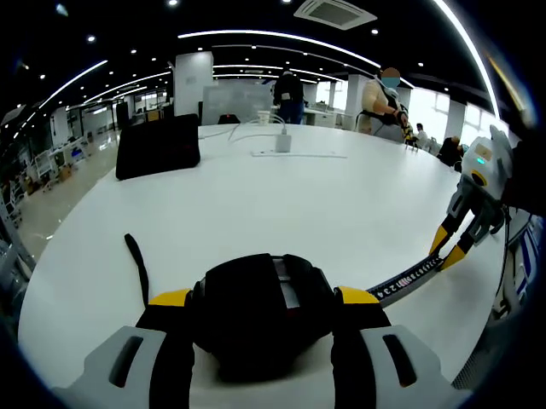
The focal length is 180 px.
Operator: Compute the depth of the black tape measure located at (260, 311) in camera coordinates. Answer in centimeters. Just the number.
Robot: 7.0
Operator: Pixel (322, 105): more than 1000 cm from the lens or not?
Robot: Nope.
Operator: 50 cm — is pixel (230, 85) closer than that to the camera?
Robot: Nope.
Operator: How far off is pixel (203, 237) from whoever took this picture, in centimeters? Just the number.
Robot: 21.6
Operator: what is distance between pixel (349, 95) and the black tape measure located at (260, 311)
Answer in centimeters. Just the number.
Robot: 702.1
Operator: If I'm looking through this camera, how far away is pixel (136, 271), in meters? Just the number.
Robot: 0.159
